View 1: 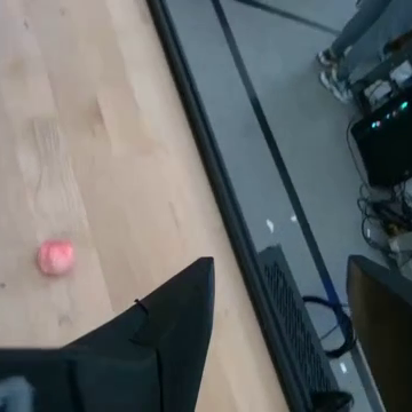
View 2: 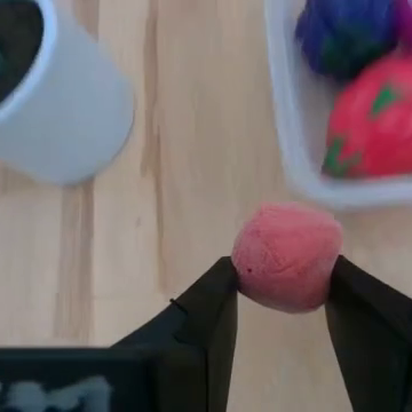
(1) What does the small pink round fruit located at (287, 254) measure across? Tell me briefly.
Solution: The small pink round fruit located at (287, 254) measures 2.7 cm across.
